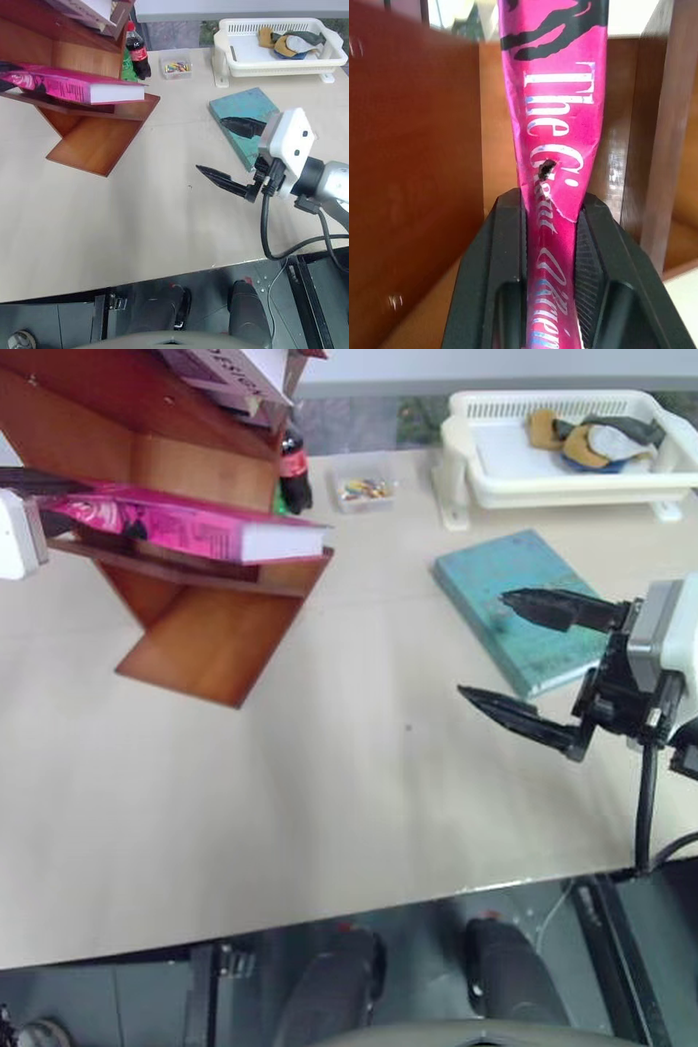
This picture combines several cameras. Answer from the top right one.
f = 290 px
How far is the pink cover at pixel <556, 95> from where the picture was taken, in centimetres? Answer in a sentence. The camera sees the pink cover at pixel <556, 95> at a depth of 7.0 centimetres.
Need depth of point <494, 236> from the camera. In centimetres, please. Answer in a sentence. Looking through the camera, point <494, 236> is about 6.8 centimetres away.
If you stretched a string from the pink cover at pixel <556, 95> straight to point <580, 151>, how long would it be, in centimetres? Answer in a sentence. The straight-line distance between the pink cover at pixel <556, 95> and point <580, 151> is 1.5 centimetres.
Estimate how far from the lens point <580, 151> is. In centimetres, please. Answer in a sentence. The z-distance from the camera to point <580, 151> is 7.3 centimetres.
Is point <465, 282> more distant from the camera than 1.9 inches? yes
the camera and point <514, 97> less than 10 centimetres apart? yes
